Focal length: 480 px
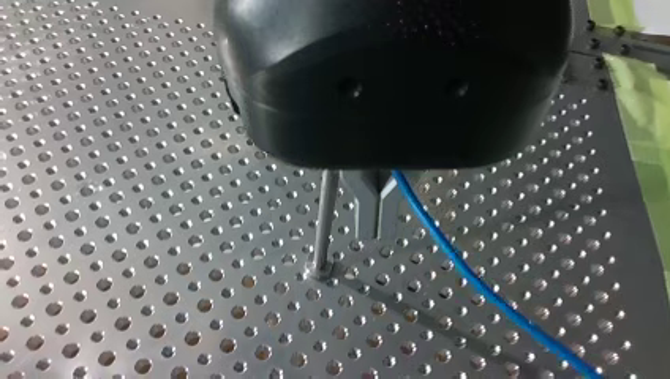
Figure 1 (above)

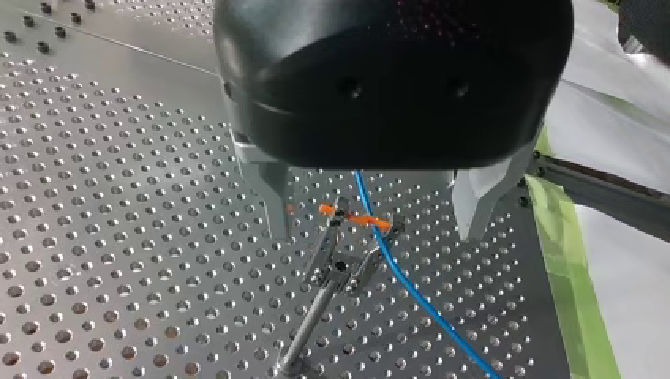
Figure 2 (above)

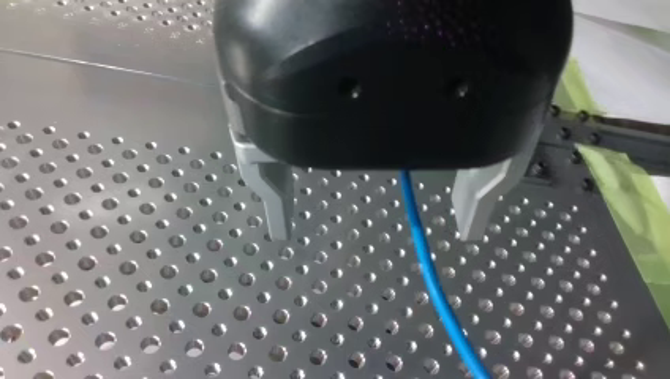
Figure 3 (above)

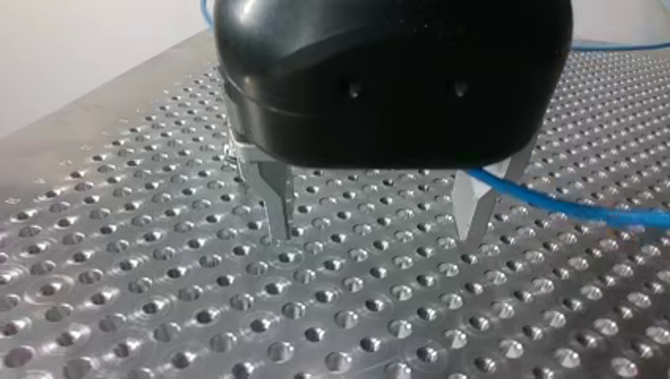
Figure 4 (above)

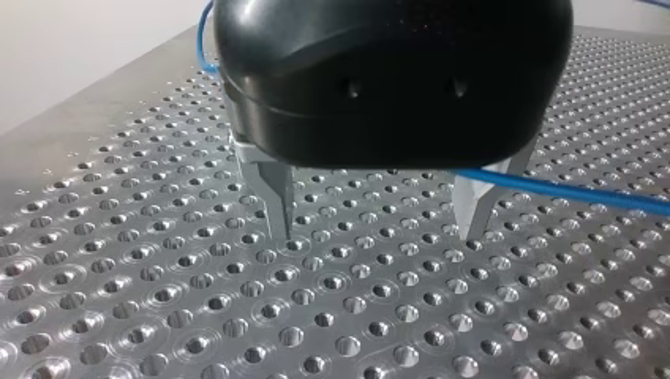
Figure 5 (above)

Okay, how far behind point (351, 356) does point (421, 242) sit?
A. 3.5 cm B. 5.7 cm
B. 5.7 cm

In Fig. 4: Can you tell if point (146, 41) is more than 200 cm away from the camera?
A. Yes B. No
B. No

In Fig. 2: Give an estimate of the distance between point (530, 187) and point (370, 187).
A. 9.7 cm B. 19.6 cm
B. 19.6 cm

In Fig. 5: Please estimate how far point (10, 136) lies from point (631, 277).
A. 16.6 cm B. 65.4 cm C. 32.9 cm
C. 32.9 cm

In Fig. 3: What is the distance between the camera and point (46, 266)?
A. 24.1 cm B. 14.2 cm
A. 24.1 cm

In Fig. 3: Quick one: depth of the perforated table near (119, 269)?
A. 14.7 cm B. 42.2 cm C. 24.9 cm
C. 24.9 cm

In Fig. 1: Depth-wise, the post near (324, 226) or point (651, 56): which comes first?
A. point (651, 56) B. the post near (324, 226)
B. the post near (324, 226)

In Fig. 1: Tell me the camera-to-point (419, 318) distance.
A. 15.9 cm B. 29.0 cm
B. 29.0 cm

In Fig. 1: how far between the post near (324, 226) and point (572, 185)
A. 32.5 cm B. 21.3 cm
B. 21.3 cm

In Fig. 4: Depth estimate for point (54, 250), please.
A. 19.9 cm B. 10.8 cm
A. 19.9 cm

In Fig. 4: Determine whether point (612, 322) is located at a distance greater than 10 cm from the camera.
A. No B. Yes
B. Yes

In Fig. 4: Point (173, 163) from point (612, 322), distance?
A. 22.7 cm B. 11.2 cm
A. 22.7 cm

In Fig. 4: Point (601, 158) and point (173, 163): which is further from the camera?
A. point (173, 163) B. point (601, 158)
B. point (601, 158)

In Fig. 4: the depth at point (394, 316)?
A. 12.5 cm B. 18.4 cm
B. 18.4 cm

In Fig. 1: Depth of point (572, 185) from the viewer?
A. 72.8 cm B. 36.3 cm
B. 36.3 cm

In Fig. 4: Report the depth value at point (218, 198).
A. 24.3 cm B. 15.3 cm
A. 24.3 cm

